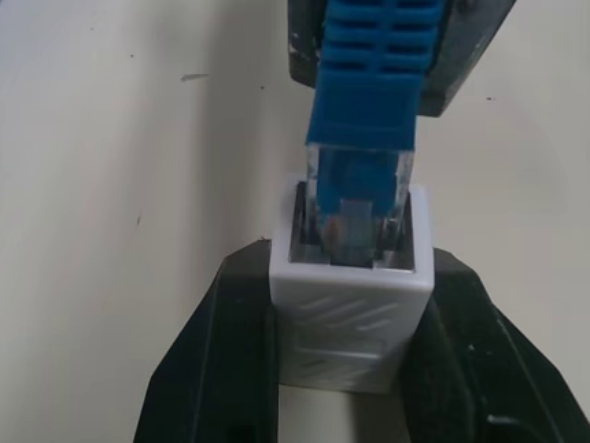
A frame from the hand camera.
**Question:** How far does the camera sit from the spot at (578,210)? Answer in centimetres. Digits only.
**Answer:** 12.3

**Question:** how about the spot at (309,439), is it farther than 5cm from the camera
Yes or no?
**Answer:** yes

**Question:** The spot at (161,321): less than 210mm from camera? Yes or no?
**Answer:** yes

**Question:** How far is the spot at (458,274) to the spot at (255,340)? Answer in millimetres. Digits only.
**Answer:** 31

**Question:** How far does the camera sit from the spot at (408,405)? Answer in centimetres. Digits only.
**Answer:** 8.0

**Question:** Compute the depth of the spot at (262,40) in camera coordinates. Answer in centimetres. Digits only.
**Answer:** 15.9

